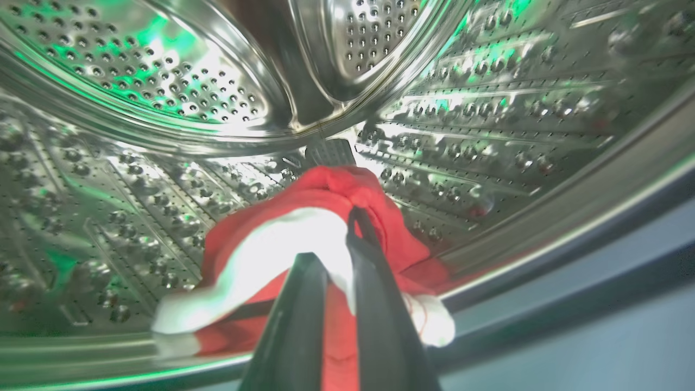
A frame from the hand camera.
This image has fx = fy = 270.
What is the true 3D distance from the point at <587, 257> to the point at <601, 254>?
5 millimeters

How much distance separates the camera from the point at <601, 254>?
108 millimeters

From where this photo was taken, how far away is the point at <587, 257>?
110 millimeters

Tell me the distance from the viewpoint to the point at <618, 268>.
105 millimeters

